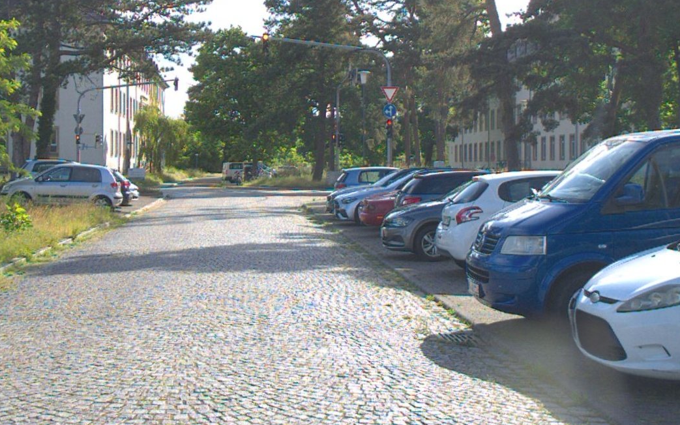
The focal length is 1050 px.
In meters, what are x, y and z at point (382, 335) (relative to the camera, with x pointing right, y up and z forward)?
(0.39, -1.11, 10.11)

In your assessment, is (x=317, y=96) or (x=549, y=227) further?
(x=317, y=96)

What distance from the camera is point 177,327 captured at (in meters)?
9.96

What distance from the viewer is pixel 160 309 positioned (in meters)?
11.2

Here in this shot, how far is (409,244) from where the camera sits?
1827 centimetres

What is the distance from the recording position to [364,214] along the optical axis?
79.1 ft

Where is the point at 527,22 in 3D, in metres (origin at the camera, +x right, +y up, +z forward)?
(5.96, 5.79, 33.98)

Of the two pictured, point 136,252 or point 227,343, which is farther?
point 136,252

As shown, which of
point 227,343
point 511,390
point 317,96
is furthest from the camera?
point 317,96

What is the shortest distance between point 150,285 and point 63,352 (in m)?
4.69

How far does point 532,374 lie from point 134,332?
361 cm

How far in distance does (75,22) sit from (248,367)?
45.1 meters

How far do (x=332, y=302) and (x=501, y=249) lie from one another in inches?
98.6

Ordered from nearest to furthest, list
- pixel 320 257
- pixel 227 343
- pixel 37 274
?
1. pixel 227 343
2. pixel 37 274
3. pixel 320 257

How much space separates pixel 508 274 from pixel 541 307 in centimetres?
41

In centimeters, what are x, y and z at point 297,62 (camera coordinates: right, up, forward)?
(-312, 1052, 7716)

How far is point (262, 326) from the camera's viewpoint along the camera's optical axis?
10.3m

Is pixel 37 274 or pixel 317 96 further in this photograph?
pixel 317 96

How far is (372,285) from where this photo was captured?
14253 mm

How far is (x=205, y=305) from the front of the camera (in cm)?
1149

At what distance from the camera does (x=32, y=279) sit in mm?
14404

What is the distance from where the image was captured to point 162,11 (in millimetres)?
53667

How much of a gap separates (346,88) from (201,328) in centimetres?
6427
